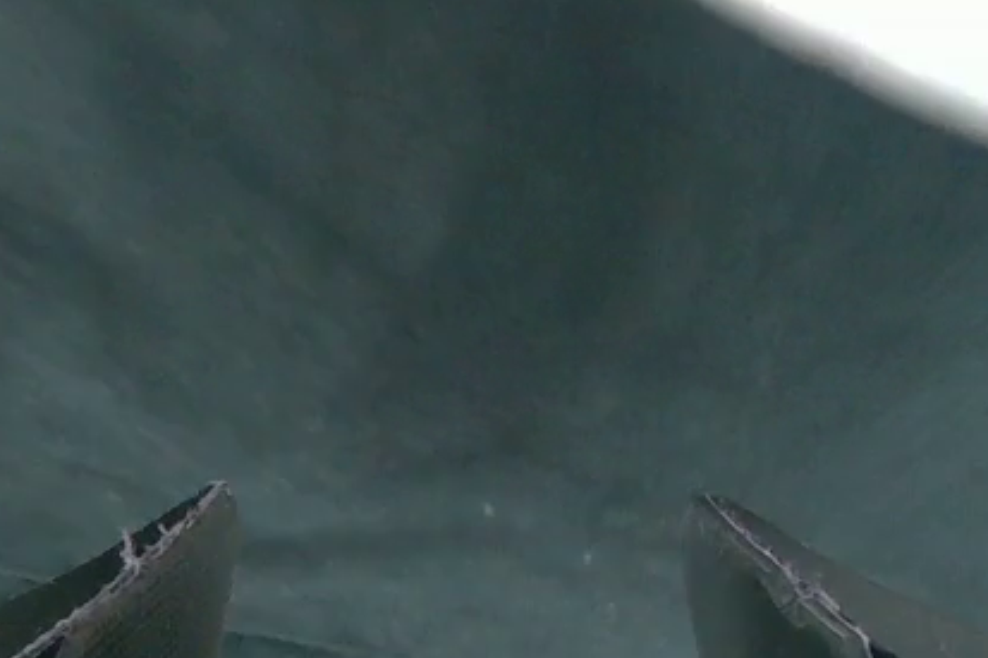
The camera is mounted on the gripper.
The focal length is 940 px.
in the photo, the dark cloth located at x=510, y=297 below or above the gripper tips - above
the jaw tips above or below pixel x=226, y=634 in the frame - above
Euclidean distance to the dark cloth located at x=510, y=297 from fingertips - 4.1 cm
